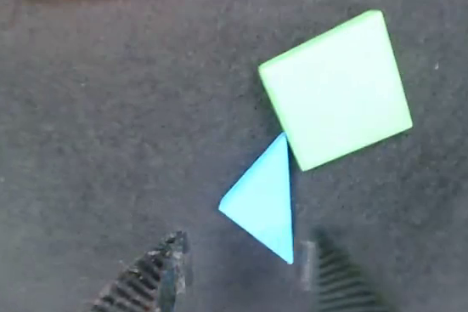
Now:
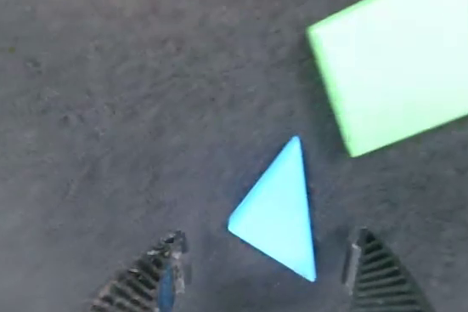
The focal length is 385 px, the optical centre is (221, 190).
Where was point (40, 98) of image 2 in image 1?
[36, 133]
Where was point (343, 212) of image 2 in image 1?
[304, 218]
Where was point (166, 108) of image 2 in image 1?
[146, 137]
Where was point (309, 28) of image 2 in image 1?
[259, 67]
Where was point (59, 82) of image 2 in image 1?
[53, 120]
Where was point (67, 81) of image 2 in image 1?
[60, 118]
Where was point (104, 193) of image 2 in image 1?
[95, 211]
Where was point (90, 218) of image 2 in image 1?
[84, 234]
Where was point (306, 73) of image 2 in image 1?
[262, 104]
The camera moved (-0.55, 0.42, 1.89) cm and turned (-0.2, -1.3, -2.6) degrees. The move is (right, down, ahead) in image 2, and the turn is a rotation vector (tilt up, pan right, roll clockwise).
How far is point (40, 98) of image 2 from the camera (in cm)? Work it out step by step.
Same point in image 1: (36, 133)
Lens distortion: small
With the camera's turn undone = (36, 133) rotated by (0.2, 1.3, 2.6) degrees = (49, 124)
Parallax in y = 124 − 98 = 26 px
Pixels from centre = 124 − 190 = -66 px
Depth = (focal length × move down − pixels from centre × move ahead) ÷ parallax = (385 × 0.42 − (-66) × 1.89) ÷ 26 = (161.7 − (-124.74)) ÷ 26 = 286.44 ÷ 26 = 11.0 cm
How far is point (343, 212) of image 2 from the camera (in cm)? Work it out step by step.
Same point in image 1: (304, 218)
Lens distortion: small
With the camera's turn undone = (304, 218) rotated by (0.2, 1.3, 2.6) degrees = (312, 221)
Parallax in x = 312 − 343 = -31 px
Pixels from centre = 312 − 221 = 91 px
Depth = (focal length × move right − pixels from centre × move ahead) ÷ parallax = (385 × (-0.55) − 91 × 1.89) ÷ (-31) = (-211.75 − 171.99) ÷ (-31) = -383.74 ÷ (-31) = 12.4 cm
